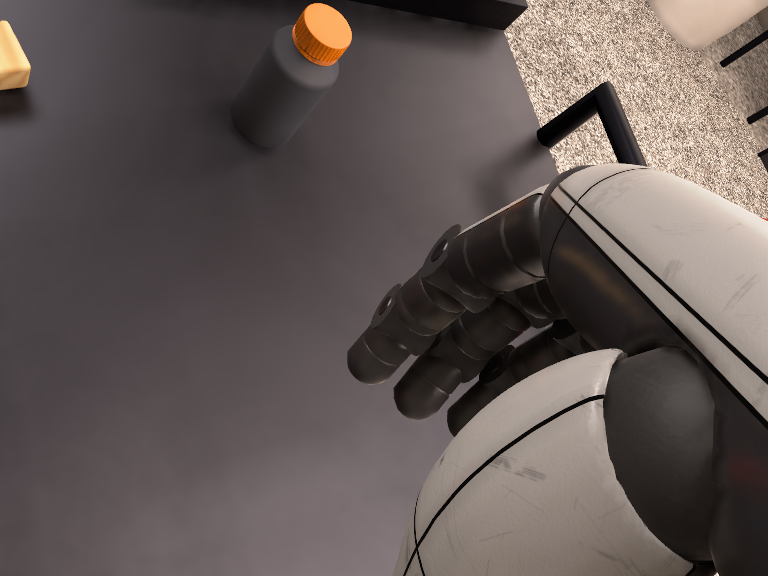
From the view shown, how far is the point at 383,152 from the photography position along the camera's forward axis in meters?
0.733

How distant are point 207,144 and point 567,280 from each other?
531mm

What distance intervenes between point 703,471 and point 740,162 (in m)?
3.850

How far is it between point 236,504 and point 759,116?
3.920 metres

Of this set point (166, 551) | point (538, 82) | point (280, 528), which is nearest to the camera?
point (166, 551)

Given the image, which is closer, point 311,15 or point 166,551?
point 166,551

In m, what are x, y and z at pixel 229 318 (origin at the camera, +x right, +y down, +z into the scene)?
(-0.128, 0.025, 0.565)

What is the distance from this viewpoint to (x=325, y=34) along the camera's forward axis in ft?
1.783

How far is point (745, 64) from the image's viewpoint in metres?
3.967

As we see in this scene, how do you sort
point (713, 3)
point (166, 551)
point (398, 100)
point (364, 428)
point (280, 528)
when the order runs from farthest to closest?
point (713, 3) → point (398, 100) → point (364, 428) → point (280, 528) → point (166, 551)

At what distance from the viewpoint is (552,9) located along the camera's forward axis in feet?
9.782

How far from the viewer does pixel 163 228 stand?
1.846ft

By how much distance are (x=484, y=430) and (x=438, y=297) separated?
12.1 centimetres

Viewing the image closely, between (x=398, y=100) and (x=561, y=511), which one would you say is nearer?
(x=561, y=511)

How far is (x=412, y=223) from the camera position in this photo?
0.718 meters

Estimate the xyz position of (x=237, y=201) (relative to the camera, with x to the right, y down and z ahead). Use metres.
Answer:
(-0.132, -0.078, 0.611)

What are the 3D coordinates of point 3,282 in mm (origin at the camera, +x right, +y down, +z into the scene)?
(-269, -4, 481)

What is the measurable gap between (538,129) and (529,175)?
0.082 metres

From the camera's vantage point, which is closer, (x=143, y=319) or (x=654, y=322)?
(x=654, y=322)

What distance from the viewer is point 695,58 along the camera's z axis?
3615 mm

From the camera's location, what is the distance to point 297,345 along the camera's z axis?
591 millimetres

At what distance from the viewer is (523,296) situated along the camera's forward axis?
234 millimetres

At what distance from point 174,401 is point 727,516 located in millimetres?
479
